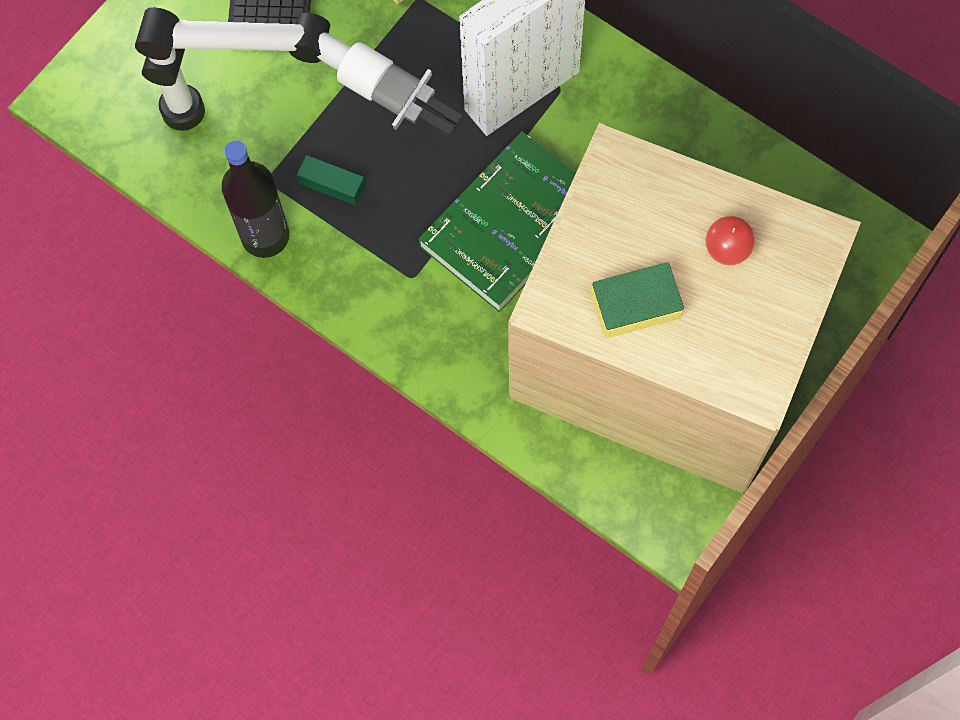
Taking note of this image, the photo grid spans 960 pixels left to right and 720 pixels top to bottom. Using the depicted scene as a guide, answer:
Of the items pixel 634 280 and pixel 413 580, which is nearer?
pixel 634 280

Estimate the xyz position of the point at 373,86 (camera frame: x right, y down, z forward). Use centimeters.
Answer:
(-15.9, -40.9, 253.5)

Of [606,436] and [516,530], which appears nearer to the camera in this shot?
[606,436]

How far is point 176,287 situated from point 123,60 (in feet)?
2.39

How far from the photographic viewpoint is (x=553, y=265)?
2.25m

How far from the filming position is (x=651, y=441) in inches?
95.90

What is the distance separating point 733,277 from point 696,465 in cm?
33.5

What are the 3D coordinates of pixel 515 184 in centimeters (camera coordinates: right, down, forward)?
(5.5, -27.1, 261.1)

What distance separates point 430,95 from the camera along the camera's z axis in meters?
2.55

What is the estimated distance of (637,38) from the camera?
9.728ft

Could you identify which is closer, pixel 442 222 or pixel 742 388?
pixel 742 388

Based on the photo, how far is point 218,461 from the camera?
3.26 m

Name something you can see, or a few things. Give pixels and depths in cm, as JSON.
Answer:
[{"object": "book", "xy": [501, 221], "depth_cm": 259.1}, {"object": "box", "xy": [517, 55], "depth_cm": 249.9}]

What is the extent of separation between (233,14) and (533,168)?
56.0 centimetres

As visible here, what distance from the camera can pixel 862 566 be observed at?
317.0 centimetres

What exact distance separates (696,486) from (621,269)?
40.9cm

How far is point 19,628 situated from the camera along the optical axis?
3159 millimetres

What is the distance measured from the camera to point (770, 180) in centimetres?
264.2
